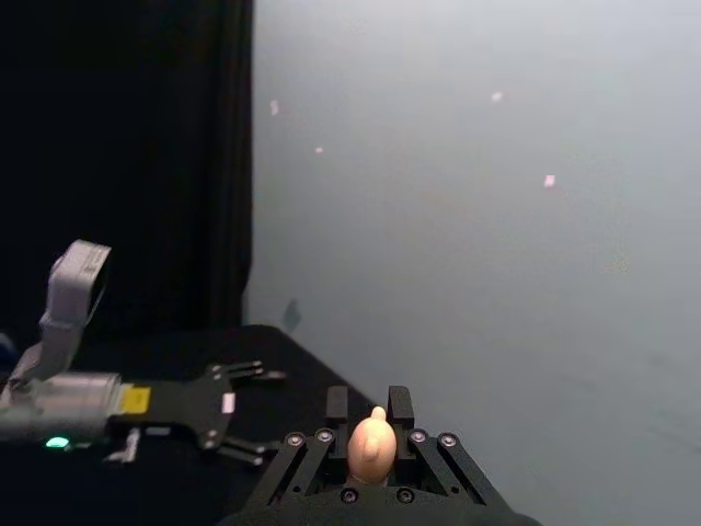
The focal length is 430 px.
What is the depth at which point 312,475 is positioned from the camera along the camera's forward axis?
0.12 m

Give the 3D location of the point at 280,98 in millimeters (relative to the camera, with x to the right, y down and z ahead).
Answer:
(-135, -332, 863)

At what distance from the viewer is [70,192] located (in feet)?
2.79

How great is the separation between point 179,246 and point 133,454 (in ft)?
2.29

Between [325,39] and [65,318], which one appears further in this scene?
[325,39]

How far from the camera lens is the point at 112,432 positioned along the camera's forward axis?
0.35 m

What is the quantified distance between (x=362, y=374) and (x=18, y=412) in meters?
0.47

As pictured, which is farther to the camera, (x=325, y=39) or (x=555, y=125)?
(x=325, y=39)

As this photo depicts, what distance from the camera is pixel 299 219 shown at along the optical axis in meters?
0.83

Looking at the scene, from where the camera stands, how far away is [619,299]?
1.255ft

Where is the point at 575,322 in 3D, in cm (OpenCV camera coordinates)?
(22.0, 5.8, 41.5)

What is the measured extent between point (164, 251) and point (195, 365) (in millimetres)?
339

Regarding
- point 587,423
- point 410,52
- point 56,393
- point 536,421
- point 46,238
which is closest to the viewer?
point 56,393

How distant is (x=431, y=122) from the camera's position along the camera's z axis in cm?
55.0

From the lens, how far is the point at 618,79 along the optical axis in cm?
37.5

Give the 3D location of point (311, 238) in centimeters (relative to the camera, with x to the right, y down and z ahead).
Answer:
(-6.7, -4.6, 79.4)

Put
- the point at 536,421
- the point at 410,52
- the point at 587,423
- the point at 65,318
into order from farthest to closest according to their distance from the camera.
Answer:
the point at 410,52 > the point at 536,421 > the point at 587,423 > the point at 65,318

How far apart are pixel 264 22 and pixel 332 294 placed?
60.4 centimetres

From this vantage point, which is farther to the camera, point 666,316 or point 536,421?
point 536,421

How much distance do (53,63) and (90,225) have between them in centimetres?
30.8

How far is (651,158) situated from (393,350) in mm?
394

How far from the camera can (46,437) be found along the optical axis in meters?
0.33

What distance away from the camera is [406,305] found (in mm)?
602
